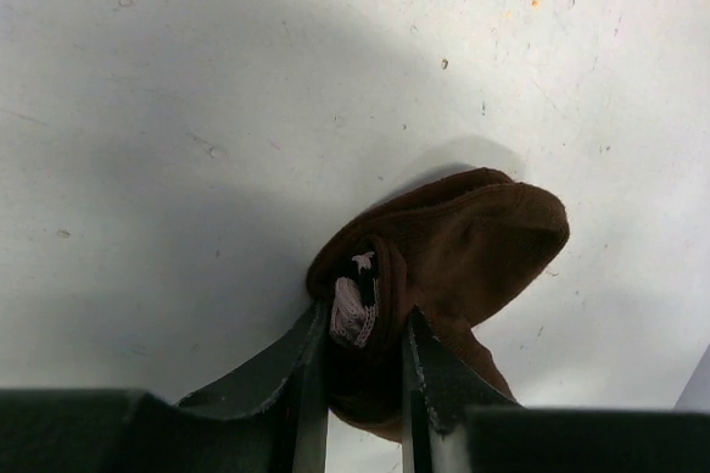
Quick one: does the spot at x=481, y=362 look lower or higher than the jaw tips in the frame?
Lower.
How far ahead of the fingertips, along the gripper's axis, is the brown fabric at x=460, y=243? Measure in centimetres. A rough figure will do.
About 3 centimetres.
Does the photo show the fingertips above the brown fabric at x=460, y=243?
No.
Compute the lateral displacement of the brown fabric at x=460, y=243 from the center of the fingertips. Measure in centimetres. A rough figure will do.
3 centimetres to the right.
